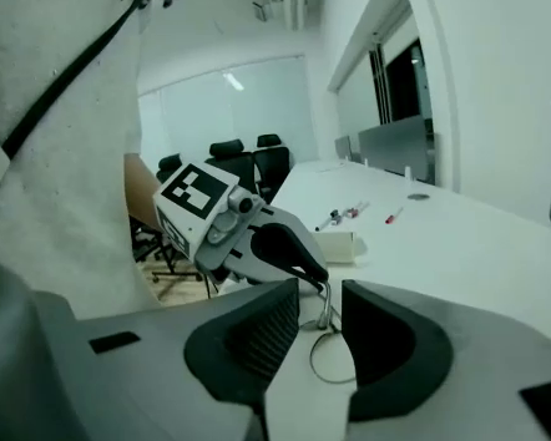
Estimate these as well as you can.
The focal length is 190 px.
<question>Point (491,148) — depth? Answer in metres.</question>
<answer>0.28 m</answer>
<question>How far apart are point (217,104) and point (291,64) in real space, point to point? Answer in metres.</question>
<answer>1.21 m</answer>
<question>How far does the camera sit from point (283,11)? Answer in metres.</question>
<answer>1.70 m</answer>
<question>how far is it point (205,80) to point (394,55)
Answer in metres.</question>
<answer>2.59 m</answer>
